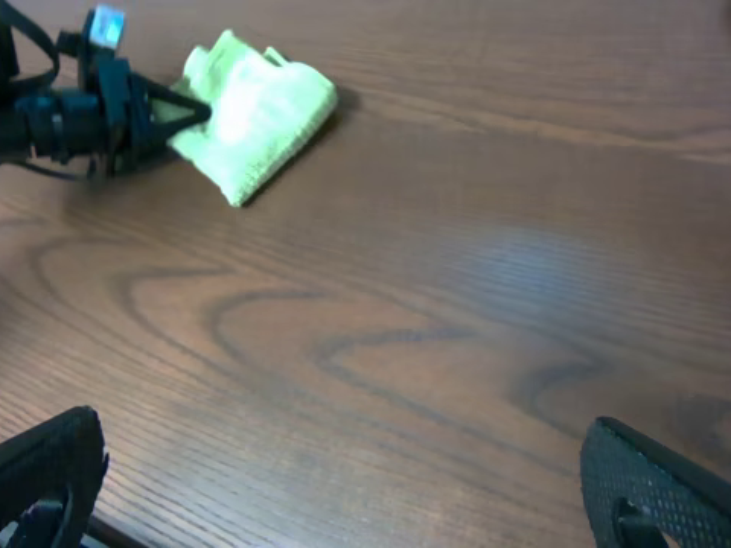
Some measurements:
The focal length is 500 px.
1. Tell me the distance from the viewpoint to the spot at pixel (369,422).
Around 32.9 centimetres.
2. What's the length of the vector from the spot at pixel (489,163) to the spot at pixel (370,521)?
Around 28.4 centimetres.
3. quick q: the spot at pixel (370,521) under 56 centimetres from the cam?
Yes.
